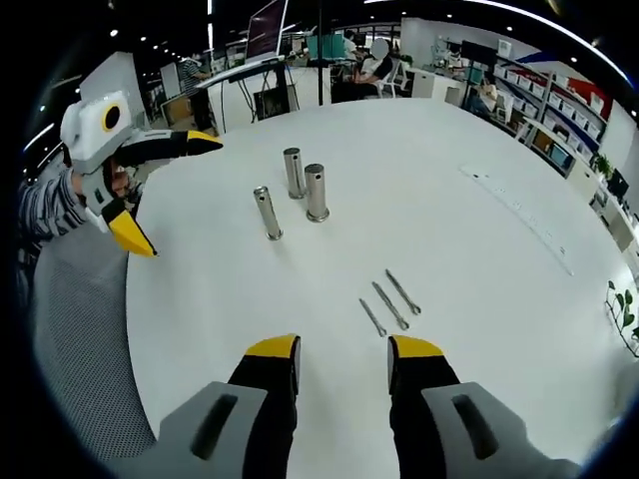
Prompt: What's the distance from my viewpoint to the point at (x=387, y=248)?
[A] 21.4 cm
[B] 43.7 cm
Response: A

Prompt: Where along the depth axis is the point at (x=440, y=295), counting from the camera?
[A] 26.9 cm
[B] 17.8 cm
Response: B

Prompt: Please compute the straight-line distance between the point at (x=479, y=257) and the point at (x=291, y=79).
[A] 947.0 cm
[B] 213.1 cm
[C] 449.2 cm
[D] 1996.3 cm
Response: B

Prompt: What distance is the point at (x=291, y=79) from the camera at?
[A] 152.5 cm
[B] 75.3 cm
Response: A

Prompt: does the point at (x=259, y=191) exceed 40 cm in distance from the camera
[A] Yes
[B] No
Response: B

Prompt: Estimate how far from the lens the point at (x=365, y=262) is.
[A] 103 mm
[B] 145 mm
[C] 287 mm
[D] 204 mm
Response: D

